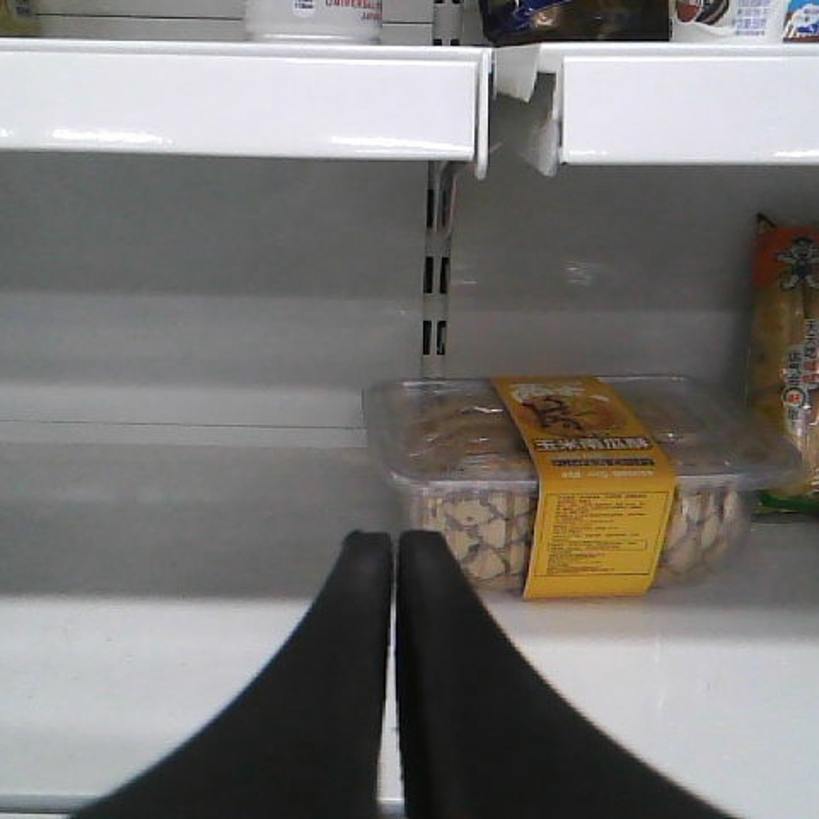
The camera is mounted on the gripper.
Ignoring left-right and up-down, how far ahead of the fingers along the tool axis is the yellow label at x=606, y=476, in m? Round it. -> 0.29 meters
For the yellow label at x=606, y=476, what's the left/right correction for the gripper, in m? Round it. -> 0.11 meters to the right
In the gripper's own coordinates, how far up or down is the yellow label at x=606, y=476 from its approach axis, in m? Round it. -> 0.13 meters down
